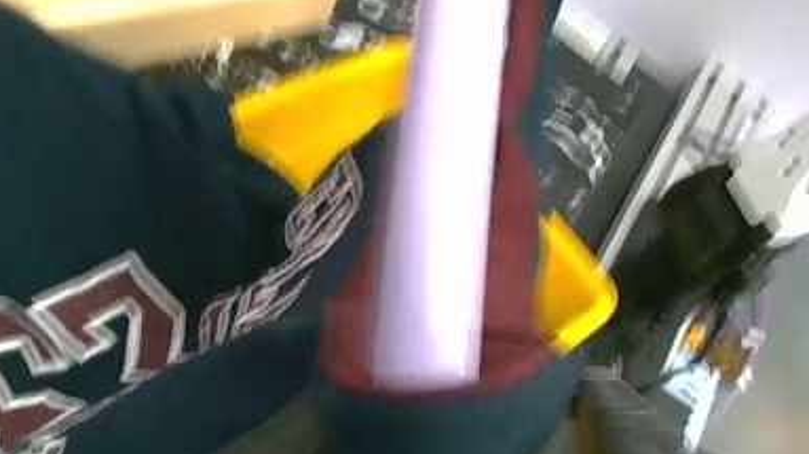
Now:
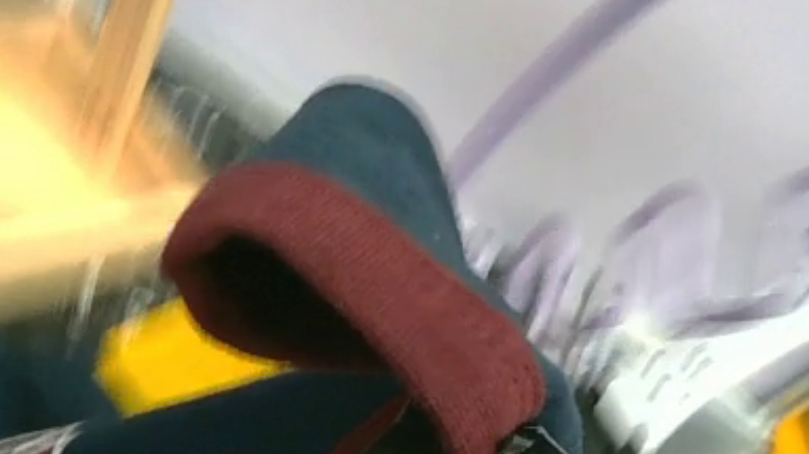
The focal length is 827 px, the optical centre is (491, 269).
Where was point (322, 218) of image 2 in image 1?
moved
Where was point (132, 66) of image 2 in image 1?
out of view
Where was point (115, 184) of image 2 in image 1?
out of view
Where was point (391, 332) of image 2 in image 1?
moved
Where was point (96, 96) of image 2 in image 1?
out of view
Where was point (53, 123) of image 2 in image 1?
out of view
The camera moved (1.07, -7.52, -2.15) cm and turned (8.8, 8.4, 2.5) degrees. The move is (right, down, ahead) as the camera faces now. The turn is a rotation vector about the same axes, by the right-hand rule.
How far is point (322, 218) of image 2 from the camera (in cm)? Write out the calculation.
Match in image 1: it moved, so can't triangulate
Depth by eye ≈ 11.0 cm
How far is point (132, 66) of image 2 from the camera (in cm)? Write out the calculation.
Match in image 1: out of view, so can't triangulate
Depth by eye ≈ 60.0 cm
